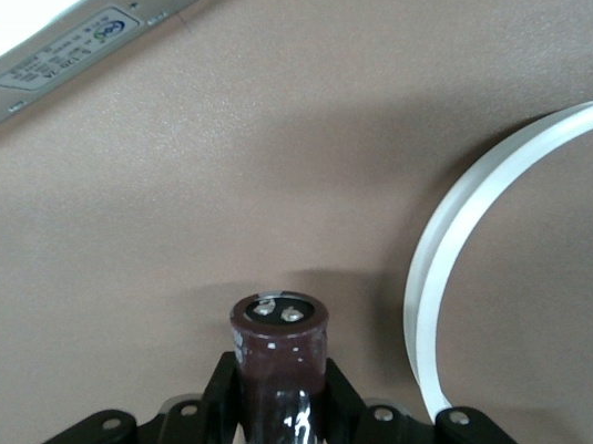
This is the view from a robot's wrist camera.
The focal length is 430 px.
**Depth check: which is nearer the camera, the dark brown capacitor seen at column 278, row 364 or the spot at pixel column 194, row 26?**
the dark brown capacitor seen at column 278, row 364

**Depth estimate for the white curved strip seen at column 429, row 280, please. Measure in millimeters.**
about 144 mm

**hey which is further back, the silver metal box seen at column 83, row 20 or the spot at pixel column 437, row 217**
the spot at pixel column 437, row 217

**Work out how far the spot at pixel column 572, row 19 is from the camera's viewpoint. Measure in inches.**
about 5.8 in

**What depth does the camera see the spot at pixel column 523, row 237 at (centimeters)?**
about 16.3 cm

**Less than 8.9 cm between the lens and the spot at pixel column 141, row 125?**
nope

